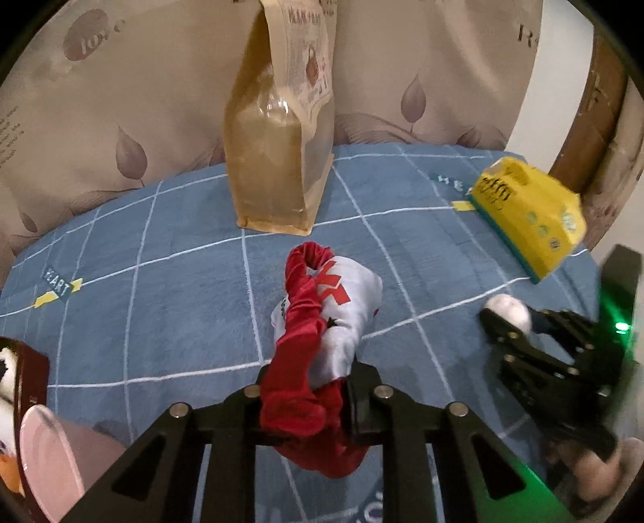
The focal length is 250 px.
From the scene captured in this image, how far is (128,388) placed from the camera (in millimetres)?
144

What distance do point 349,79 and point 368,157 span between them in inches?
4.86

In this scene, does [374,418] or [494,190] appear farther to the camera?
[494,190]

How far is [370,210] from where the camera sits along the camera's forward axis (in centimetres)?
26.0

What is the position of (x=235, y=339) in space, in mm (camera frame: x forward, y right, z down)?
(177, -63, 48)

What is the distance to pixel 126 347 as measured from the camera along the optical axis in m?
0.164

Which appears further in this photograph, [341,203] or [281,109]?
[341,203]

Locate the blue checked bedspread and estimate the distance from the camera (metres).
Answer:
(161,322), 0.181 metres

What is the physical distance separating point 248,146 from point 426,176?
0.254m

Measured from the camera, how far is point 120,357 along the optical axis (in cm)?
15.8

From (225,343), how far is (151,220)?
19.7cm

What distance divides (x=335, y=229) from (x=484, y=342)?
17.9 cm

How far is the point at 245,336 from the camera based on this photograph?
0.588 ft

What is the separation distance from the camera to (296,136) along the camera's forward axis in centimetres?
15.4

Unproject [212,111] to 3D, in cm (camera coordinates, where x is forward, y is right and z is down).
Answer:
(25.3, -14.0, -22.1)

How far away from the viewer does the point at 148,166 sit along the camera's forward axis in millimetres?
282

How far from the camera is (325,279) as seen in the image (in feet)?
0.380

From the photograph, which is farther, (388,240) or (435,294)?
(388,240)
